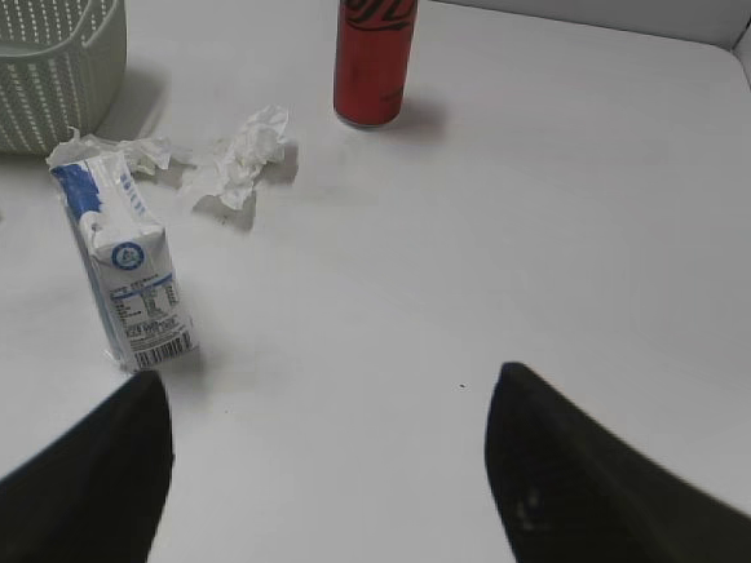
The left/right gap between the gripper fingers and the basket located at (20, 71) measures 19.0 cm left.
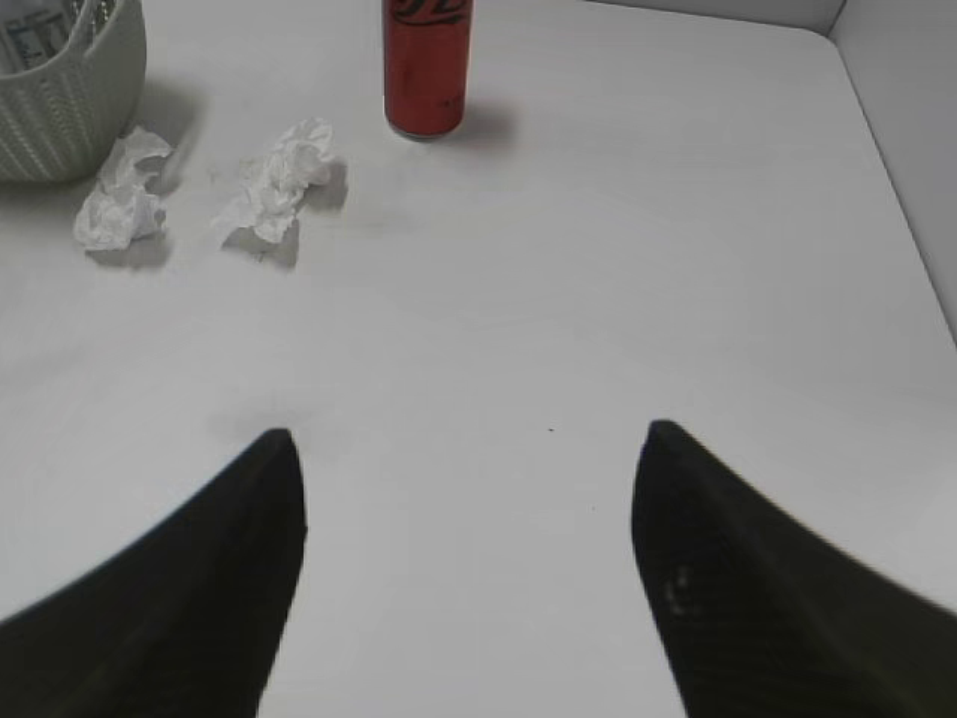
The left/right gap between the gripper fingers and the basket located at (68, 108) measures 21.7 cm left.
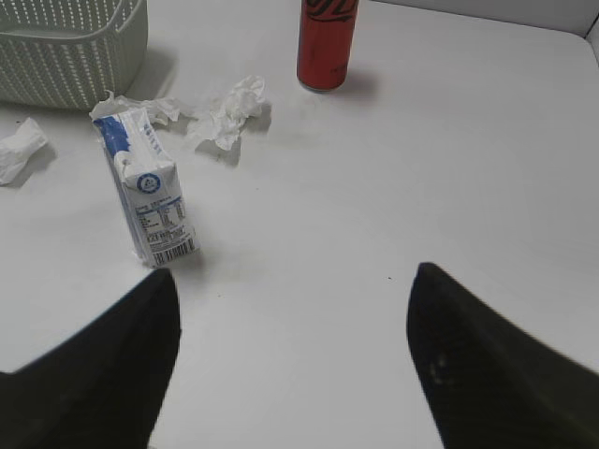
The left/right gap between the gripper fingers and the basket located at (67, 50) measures 19.2 cm left.
